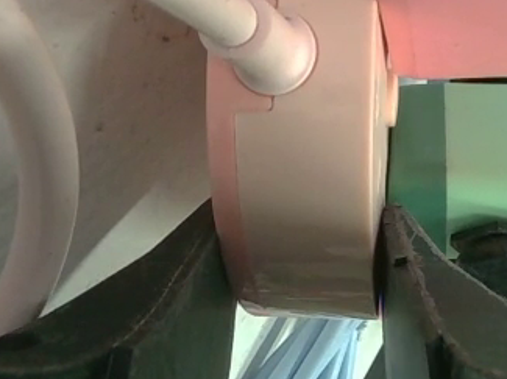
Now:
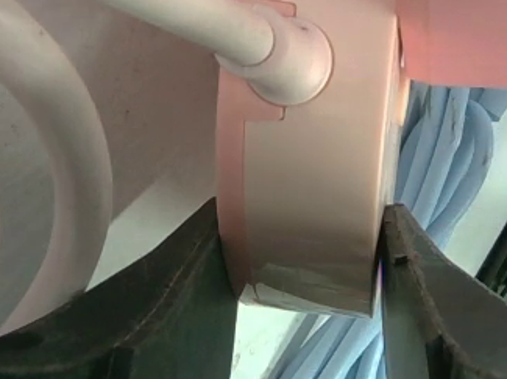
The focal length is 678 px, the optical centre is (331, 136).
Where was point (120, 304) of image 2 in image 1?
on the gripper
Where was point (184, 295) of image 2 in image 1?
on the gripper
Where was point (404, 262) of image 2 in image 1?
on the gripper
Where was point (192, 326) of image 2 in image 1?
on the gripper
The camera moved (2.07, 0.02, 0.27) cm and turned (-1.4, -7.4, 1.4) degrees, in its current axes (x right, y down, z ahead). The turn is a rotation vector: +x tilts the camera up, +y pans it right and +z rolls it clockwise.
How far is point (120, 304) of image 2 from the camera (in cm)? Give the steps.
Same point in image 1: it moves with the camera, so can't triangulate
Depth ≈ 8.7 cm
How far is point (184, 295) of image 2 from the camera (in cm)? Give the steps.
Same point in image 1: it moves with the camera, so can't triangulate
Depth ≈ 9.1 cm
